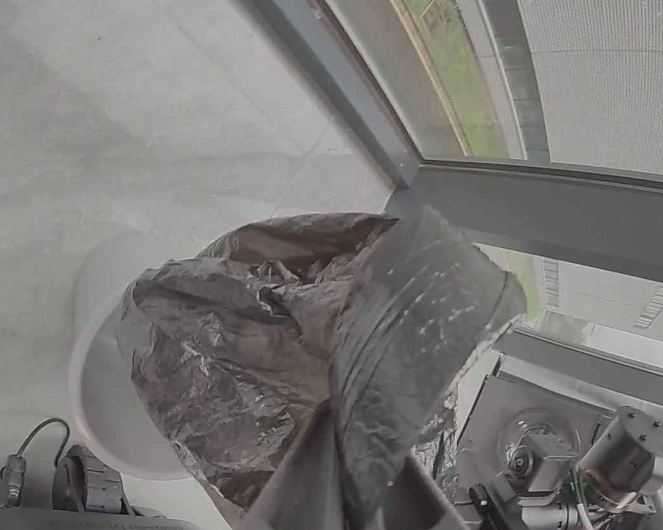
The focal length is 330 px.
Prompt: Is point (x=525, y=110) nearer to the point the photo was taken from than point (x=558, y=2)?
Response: No.

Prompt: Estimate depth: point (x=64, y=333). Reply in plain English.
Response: It's roughly 376 millimetres from the lens.

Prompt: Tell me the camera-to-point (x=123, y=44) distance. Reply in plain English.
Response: Close to 334 millimetres.

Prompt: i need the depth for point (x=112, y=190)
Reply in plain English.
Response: I'd estimate 384 millimetres.

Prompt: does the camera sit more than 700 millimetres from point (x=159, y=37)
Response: No.

